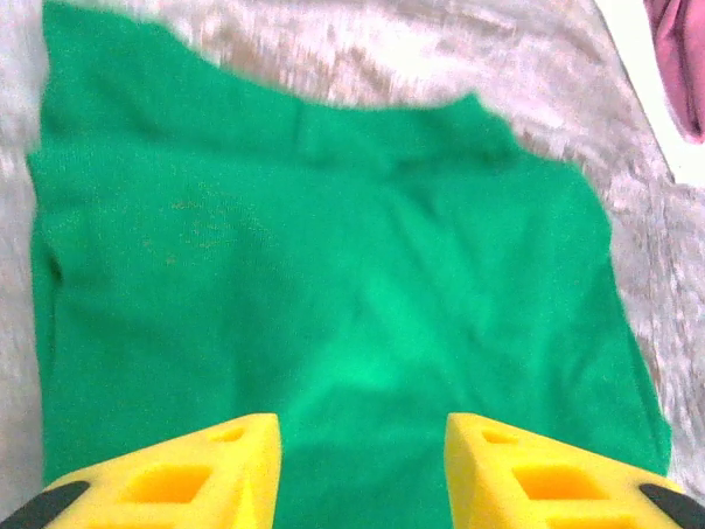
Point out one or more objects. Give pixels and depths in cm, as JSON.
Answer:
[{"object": "green t-shirt", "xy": [328, 255], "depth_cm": 16.2}]

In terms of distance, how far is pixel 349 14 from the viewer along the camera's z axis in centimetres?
23.9

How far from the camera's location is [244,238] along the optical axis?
15.6cm

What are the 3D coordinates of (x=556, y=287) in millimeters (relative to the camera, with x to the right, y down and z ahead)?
(100, 11, 223)

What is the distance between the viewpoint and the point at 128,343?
0.453 feet

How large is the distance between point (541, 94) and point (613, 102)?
9.2 cm

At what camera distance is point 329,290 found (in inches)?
6.24

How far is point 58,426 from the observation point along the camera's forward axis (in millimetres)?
127

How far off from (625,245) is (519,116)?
11.3 centimetres

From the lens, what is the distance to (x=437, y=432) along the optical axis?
0.578 feet

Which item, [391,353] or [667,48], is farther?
[667,48]

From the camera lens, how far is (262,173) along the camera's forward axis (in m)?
0.17

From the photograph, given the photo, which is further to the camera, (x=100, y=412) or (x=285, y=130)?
(x=285, y=130)

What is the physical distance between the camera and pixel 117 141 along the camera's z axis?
0.16 metres

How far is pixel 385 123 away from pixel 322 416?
142 mm

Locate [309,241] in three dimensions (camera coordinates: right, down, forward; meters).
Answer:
(-0.015, -0.008, 0.160)

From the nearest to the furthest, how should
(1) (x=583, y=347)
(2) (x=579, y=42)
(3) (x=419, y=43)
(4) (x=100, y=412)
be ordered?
(4) (x=100, y=412) → (1) (x=583, y=347) → (3) (x=419, y=43) → (2) (x=579, y=42)

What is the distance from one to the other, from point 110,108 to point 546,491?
0.17 metres
